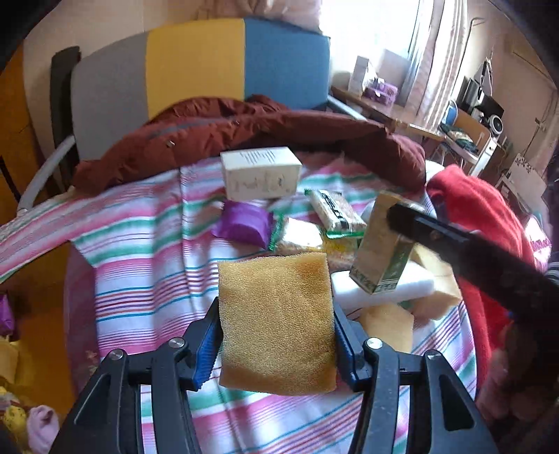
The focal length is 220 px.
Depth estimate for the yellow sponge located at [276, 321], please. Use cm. about 9.2 cm
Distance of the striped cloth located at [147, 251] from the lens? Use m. about 0.225 m
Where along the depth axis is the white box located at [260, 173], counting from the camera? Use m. about 0.252 m
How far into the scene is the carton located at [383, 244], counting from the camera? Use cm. about 13.5 cm
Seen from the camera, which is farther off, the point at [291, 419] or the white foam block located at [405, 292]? the white foam block located at [405, 292]
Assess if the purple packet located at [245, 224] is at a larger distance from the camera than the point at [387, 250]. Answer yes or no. yes
